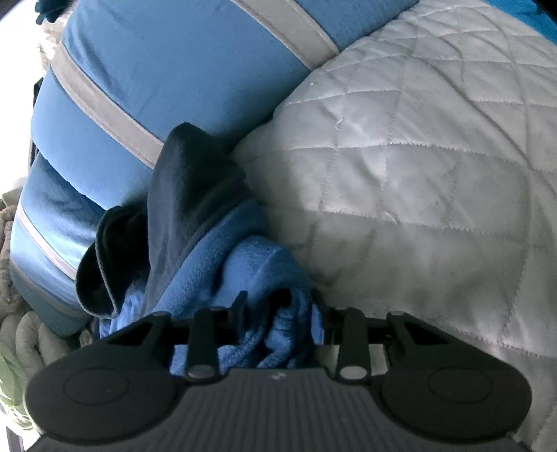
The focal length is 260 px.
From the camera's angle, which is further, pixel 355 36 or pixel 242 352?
pixel 355 36

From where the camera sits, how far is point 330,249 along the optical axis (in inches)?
6.09

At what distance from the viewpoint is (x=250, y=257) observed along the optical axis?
0.449 feet

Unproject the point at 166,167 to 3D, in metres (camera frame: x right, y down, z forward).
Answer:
(-0.084, -0.053, 0.181)

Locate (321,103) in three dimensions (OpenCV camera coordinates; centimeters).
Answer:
(3.5, -10.7, 18.5)

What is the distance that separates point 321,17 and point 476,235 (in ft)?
0.771

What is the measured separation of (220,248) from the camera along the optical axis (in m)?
0.148

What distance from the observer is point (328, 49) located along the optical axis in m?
0.208

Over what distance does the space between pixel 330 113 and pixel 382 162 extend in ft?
0.215

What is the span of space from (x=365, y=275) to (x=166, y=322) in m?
0.101

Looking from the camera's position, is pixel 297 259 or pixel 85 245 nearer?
pixel 297 259

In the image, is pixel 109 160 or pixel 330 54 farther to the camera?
pixel 109 160

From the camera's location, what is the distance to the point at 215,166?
17.2cm

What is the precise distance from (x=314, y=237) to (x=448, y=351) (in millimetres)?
117

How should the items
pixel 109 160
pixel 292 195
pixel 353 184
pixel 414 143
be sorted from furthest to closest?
1. pixel 109 160
2. pixel 292 195
3. pixel 353 184
4. pixel 414 143

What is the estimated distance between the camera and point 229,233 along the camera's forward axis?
6.00 inches

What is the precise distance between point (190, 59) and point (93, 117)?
0.505 ft

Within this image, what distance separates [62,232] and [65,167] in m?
0.142

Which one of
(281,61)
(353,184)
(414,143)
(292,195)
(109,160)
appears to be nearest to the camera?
(414,143)

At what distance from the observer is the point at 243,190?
170 mm

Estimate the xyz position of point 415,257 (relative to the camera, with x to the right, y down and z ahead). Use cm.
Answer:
(6.8, 1.0, 11.5)

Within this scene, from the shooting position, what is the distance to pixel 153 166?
298 mm

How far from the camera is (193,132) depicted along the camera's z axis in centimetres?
18.6
